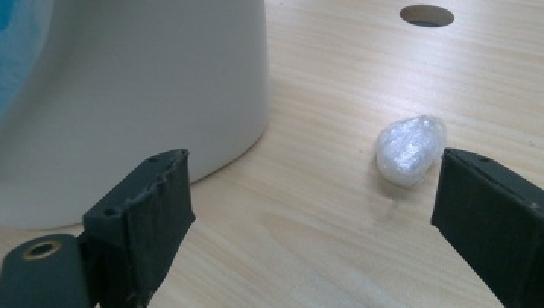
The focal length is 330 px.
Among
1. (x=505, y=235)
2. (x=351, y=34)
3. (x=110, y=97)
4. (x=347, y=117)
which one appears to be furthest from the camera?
(x=351, y=34)

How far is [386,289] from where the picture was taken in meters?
0.145

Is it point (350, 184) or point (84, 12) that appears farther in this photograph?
point (350, 184)

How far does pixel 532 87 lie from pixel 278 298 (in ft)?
0.744

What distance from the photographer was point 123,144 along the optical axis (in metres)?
0.150

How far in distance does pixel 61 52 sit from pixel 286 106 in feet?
0.467

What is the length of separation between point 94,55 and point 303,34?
0.208 meters

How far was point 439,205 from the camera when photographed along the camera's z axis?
0.091m

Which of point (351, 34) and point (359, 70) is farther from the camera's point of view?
point (351, 34)

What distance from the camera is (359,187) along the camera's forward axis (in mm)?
180

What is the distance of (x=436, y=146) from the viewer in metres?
0.173

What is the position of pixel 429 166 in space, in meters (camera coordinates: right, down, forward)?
(0.082, 0.006, 0.170)

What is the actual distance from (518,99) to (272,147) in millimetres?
172

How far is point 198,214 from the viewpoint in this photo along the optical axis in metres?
0.177

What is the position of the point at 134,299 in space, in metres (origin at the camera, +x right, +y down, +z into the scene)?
(-0.028, 0.030, 0.069)

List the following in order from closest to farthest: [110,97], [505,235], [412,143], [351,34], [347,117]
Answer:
1. [505,235]
2. [110,97]
3. [412,143]
4. [347,117]
5. [351,34]

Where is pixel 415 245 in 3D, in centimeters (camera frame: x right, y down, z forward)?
(6.9, 4.4, 15.7)

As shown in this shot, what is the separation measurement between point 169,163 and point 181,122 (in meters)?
0.076

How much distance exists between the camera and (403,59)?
10.08 inches

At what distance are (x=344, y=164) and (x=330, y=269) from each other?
0.206ft

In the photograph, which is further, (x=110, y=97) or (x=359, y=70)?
(x=359, y=70)

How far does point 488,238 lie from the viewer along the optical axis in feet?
0.245

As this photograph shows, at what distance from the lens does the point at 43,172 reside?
0.144 m
